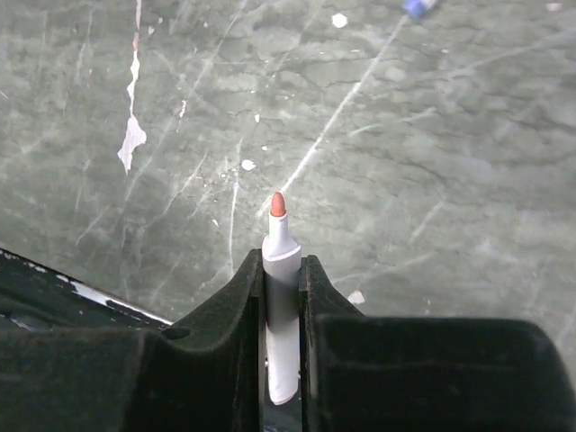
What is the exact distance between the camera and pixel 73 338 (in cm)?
3.5

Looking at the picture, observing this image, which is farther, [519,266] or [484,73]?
[519,266]

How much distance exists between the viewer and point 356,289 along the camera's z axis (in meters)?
0.244

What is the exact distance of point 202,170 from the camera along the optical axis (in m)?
0.250

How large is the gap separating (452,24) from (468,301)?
151mm

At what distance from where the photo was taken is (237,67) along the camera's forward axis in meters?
0.222

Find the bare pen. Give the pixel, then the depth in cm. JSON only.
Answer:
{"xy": [278, 236], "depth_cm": 11.9}

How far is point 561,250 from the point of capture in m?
0.201

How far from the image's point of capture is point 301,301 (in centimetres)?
10.2

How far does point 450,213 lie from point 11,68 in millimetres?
300

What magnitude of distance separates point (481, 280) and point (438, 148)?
0.080m

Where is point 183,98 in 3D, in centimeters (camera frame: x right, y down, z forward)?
(-6.3, -7.1, 23.8)

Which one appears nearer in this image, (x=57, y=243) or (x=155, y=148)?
(x=155, y=148)

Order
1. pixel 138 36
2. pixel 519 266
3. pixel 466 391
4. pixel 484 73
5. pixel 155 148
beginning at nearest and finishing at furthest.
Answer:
pixel 466 391, pixel 484 73, pixel 519 266, pixel 138 36, pixel 155 148

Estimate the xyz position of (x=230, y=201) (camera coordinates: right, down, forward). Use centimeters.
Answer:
(-3.6, -0.9, 25.1)

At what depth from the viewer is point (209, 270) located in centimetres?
27.3

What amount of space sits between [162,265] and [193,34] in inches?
6.15

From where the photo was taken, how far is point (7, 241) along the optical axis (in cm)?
32.4
